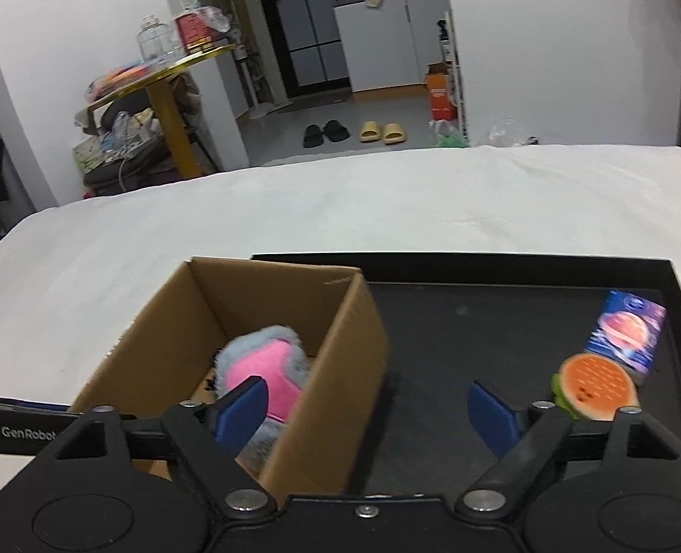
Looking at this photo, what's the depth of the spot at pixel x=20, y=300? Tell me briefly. 0.565 m.
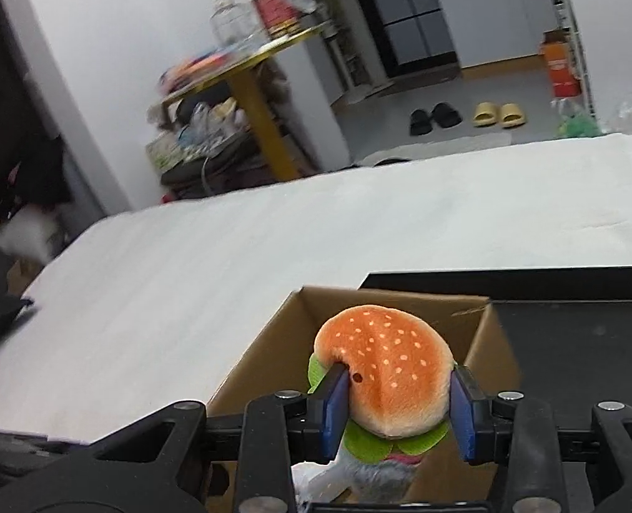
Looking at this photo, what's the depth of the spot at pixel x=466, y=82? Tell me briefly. 2.299 m.
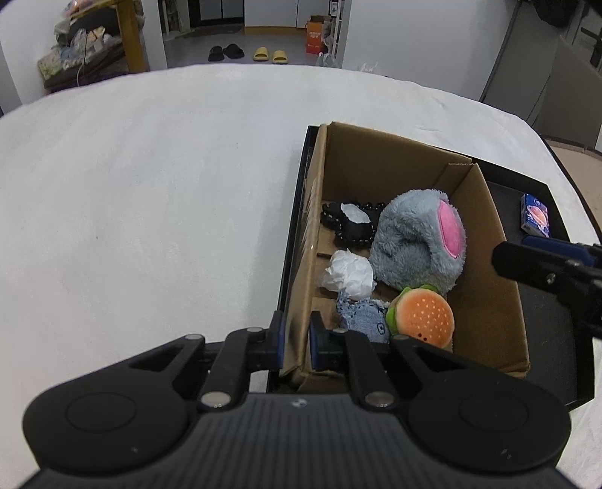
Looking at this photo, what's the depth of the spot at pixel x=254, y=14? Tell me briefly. 1.691 m.
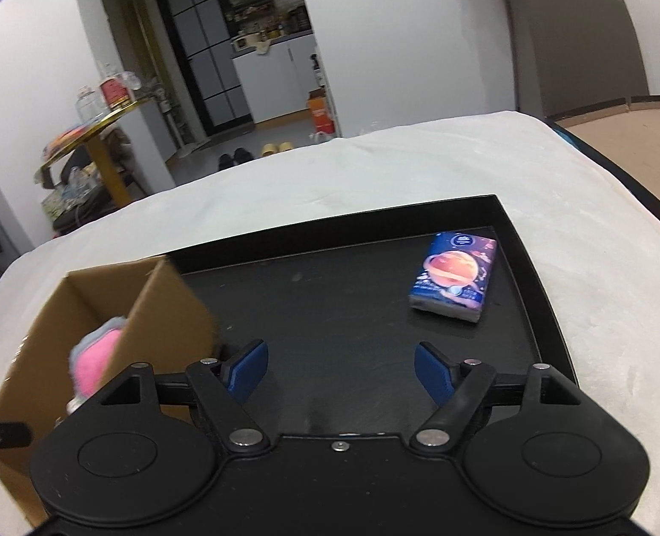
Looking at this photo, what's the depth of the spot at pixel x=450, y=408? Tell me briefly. 0.071 m.
